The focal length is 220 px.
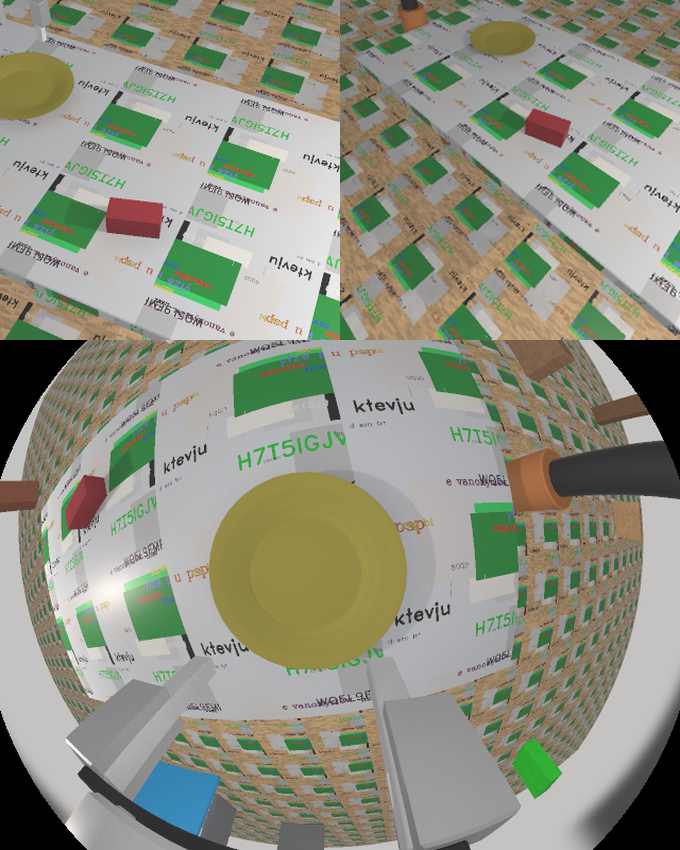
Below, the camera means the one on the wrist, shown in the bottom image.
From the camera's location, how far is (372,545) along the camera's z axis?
20.4cm

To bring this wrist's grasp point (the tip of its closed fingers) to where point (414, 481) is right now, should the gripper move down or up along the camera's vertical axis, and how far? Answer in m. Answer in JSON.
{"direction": "up", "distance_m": 0.152}

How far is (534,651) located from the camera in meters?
1.024

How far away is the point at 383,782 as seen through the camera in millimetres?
1275

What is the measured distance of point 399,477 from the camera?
19.7cm

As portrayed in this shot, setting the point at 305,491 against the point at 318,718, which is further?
the point at 318,718

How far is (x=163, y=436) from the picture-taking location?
0.558 feet

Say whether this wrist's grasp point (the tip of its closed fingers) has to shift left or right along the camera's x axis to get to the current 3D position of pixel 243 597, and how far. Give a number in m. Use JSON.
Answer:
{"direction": "left", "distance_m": 0.071}

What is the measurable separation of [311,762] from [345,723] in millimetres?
463

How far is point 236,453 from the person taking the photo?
18.6 centimetres

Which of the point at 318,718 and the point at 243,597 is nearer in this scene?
the point at 243,597

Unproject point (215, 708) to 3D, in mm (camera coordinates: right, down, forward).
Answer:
(-184, 168, 263)

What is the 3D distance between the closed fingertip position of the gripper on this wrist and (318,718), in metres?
1.147

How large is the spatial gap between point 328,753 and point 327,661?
130.0 cm

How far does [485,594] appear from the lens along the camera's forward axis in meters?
0.229

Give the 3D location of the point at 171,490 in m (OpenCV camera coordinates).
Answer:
(-0.199, -0.123, 0.190)

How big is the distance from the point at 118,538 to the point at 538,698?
230.9 centimetres

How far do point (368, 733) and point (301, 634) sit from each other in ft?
3.867

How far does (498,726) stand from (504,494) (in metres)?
1.786

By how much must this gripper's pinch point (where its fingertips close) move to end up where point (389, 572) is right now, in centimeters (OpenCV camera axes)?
(7.5, -5.7, 10.1)

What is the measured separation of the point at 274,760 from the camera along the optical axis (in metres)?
1.176

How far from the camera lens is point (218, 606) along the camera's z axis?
8.20 inches

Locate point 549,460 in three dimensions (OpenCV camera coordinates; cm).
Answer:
(28.4, -18.2, 16.5)

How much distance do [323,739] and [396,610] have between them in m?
1.231
